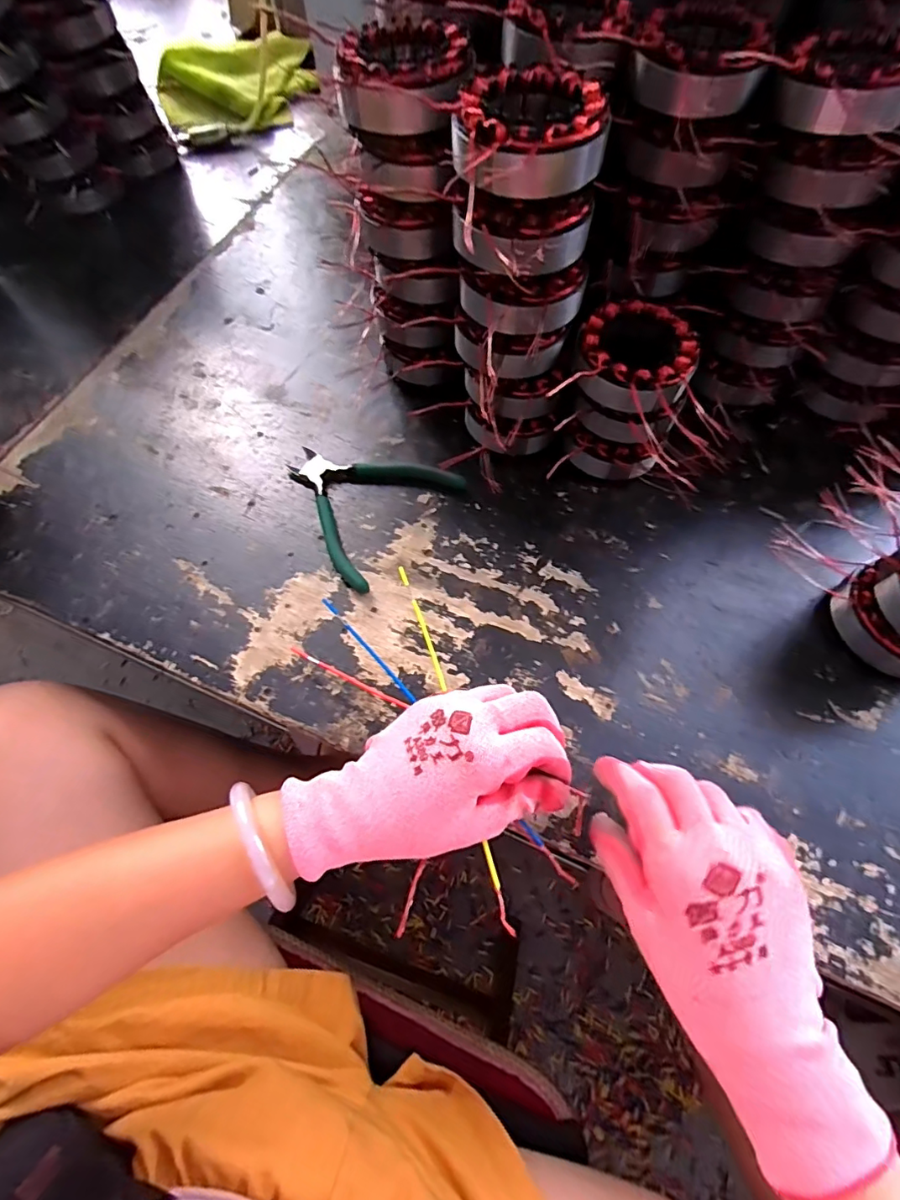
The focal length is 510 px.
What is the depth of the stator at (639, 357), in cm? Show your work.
Edge pixels: (578, 357), (698, 357)
True size across the line of sight ≈ 9.1 cm
Apparent size = 698 - 578 = 120 px
Distance from the camera = focal length · true size / apparent size = 510 · 9.1 / 120 = 38.7 cm
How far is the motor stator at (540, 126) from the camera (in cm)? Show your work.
Edge pixels: (451, 131), (609, 131)
True size across the line of sight ≈ 9.2 cm
Apparent size = 609 - 451 = 158 px
Distance from the camera = focal length · true size / apparent size = 510 · 9.2 / 158 = 29.7 cm
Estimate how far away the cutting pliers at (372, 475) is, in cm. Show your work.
Edge pixels: (456, 474), (348, 588)
True size across the line of sight ≈ 13.3 cm
Apparent size = √((456 - 348)² + (588 - 474)²) = 157 px
Distance from the camera = focal length · true size / apparent size = 510 · 13.3 / 157 = 43.2 cm
